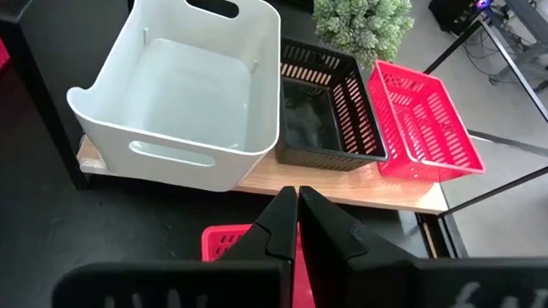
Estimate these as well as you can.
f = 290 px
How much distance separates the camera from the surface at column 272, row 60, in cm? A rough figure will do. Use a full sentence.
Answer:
The distance from the camera to the surface at column 272, row 60 is 29 centimeters.
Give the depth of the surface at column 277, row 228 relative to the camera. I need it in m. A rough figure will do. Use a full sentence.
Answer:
The surface at column 277, row 228 sits 0.07 meters from the camera.
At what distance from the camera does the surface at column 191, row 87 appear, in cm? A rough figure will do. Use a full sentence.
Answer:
The surface at column 191, row 87 has a depth from the camera of 32 centimeters.
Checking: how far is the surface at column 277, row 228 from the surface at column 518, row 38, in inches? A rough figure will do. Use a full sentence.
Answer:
The segment joining the surface at column 277, row 228 and the surface at column 518, row 38 has a length of 150 inches.
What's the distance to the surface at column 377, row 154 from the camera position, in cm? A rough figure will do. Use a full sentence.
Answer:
The range from the camera to the surface at column 377, row 154 is 29 centimeters.
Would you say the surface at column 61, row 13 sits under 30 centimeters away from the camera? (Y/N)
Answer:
Y
